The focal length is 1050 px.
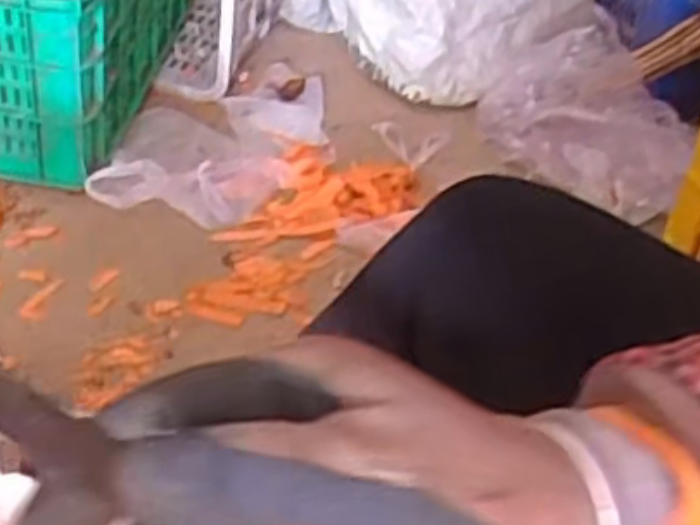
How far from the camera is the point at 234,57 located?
4.550 ft

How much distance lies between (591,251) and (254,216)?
0.659 meters

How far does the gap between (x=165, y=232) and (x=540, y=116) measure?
0.480 meters

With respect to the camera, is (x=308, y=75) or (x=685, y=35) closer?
(x=685, y=35)

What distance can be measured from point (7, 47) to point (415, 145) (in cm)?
51.1

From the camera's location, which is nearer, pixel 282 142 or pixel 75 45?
pixel 75 45

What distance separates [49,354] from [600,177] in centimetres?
67.5

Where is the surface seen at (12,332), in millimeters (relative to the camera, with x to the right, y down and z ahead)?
(-318, 66, 978)

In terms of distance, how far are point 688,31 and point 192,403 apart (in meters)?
1.139

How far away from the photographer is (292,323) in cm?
106.1

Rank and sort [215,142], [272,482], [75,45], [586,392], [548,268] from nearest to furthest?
[272,482] → [586,392] → [548,268] → [75,45] → [215,142]

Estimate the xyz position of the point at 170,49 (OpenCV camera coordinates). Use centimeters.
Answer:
(-24.6, -29.2, 140.8)

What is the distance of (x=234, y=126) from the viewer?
130.4cm

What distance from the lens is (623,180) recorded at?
49.81 inches

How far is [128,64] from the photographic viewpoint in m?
1.264

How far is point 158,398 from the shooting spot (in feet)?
0.886

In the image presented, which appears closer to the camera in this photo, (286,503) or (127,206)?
(286,503)

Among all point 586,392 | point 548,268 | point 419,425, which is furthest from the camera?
point 548,268

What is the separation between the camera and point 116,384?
961mm

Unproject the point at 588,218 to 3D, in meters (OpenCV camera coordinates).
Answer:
(0.128, -0.024, 0.568)

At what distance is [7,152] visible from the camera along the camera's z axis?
1142 mm

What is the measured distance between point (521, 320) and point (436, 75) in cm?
89.4

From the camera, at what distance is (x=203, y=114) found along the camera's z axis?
51.86 inches
